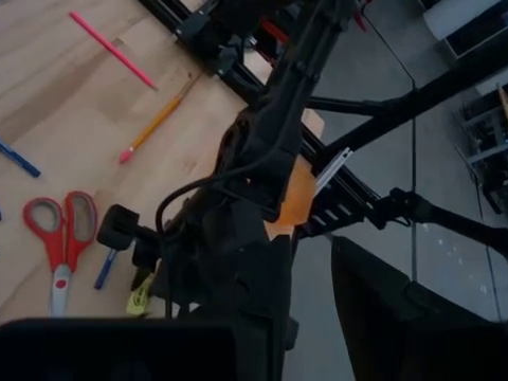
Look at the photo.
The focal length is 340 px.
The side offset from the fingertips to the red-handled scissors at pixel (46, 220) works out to thirty centimetres left.
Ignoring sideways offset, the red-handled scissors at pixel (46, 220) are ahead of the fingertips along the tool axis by twenty-eight centimetres.
